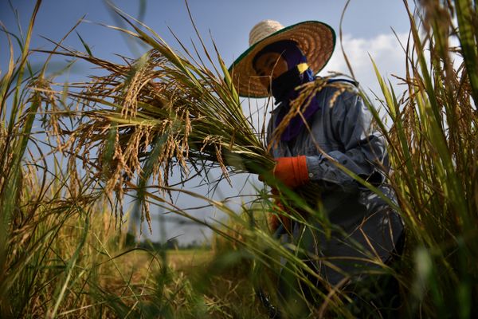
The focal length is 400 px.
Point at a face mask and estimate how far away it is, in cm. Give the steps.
Location: (286, 84)
Endpoints: (273, 96), (299, 71)
Apparent span = √((299 - 273)² + (96 - 71)²) = 36 px
Actual span ≈ 14.9 cm
Depth = focal length × actual span / apparent span = 400 × 14.9 / 36 = 165.6 cm
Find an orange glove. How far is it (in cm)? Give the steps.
Location: (291, 171)
Endpoints: (274, 167), (308, 176)
Apparent span = √((308 - 274)² + (176 - 167)²) = 35 px
Actual span ≈ 11.3 cm
Depth = focal length × actual span / apparent span = 400 × 11.3 / 35 = 129.1 cm
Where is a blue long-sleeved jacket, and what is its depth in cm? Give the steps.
Location: (342, 189)
Endpoints: (328, 85), (358, 272)
Apparent span = √((358 - 328)² + (272 - 85)²) = 189 px
Actual span ≈ 66.0 cm
Depth = focal length × actual span / apparent span = 400 × 66.0 / 189 = 139.7 cm
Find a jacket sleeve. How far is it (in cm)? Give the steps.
Location: (351, 148)
Endpoints: (342, 190), (358, 96)
Apparent span = √((358 - 342)² + (190 - 96)²) = 95 px
Actual span ≈ 31.9 cm
Depth = focal length × actual span / apparent span = 400 × 31.9 / 95 = 134.3 cm
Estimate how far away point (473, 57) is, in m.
0.715
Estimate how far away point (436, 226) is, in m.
0.859
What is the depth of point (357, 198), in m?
1.402
